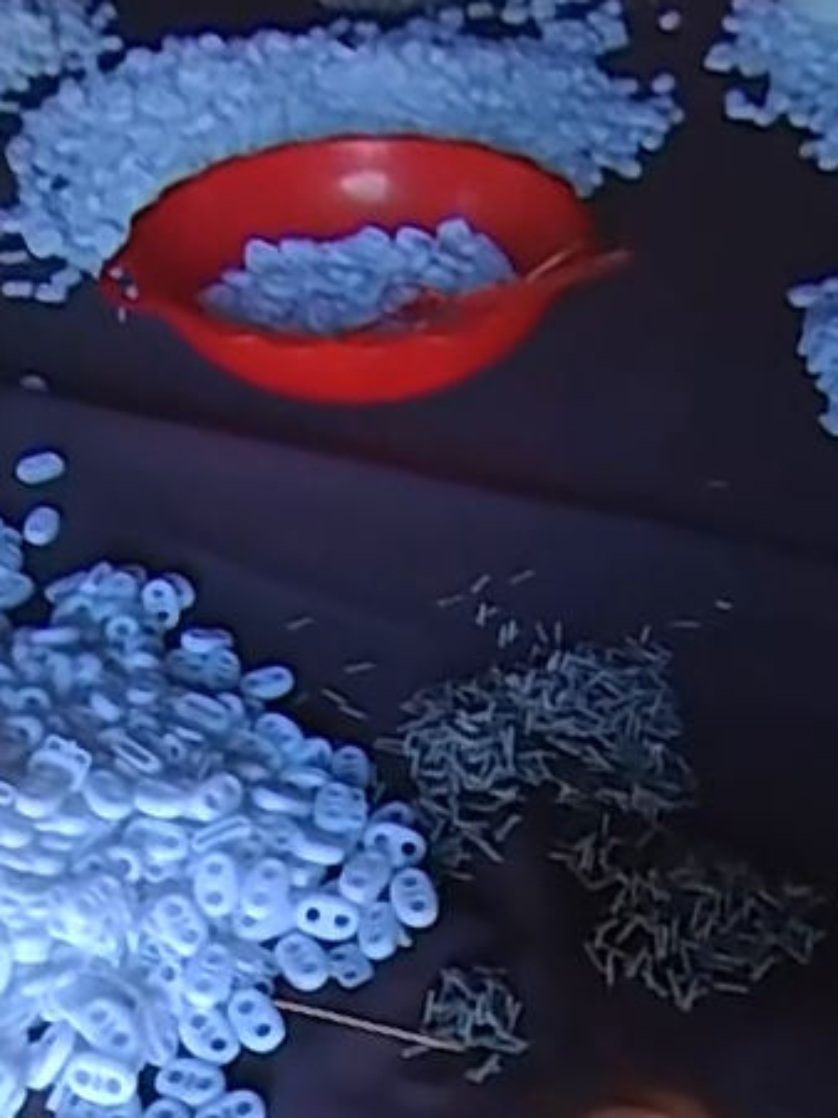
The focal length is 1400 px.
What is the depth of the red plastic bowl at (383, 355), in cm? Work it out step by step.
Edge pixels: (107, 263), (622, 263)
Actual span ≈ 26.9 cm
Span in the image = 622 - 107 = 515 px
Distance = focal length · actual span / span in the image = 1400 · 26.9 / 515 = 73.1 cm
